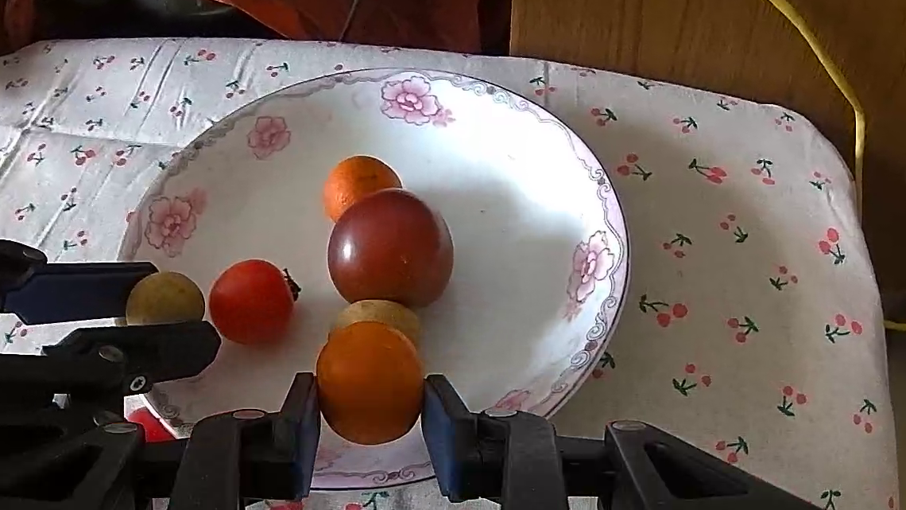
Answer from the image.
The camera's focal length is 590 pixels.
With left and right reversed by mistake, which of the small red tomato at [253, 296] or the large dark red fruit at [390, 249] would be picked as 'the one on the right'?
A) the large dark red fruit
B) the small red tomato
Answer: B) the small red tomato
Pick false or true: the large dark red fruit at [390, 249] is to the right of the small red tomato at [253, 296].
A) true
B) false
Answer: A) true
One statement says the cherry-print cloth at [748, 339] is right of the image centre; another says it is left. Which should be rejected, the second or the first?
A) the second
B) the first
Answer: A) the second
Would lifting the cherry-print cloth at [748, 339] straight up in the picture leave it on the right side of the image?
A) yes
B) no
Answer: A) yes
